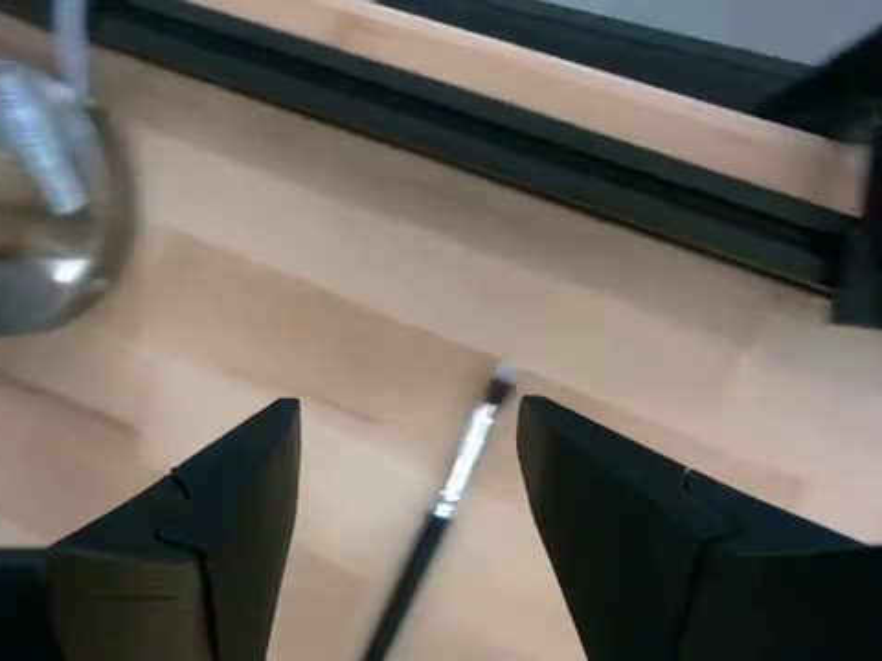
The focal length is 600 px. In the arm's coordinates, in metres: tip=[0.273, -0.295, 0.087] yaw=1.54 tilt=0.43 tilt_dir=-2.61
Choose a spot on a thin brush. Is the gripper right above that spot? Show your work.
Thin brush: at (452, 485)
Spot straight below the gripper: (463, 383)
Gap right in the image ≈ -0.003 m
Gap up in the image ≈ -0.034 m
Image right, in the arm's axes = (cos(yaw), sin(yaw)) = (cos(1.54), sin(1.54)) = (0.031, 1.000)
Image up, in the arm's axes = (-sin(yaw), cos(yaw)) = (-1.000, 0.031)
Move = gap right × image right + gap up × image up = -0.003 × (0.031, 1.000) + (-0.034) × (-1.000, 0.031) = (0.034, -0.004) m
Target = tip + move = (0.273, -0.295) + (0.034, -0.004) = (0.307, -0.299) m
Length of the move = √(0.034² + (-0.004)²) = 0.034 m
Lined up (within 0.02 m)? 0.034 ≥ 0.02, so no
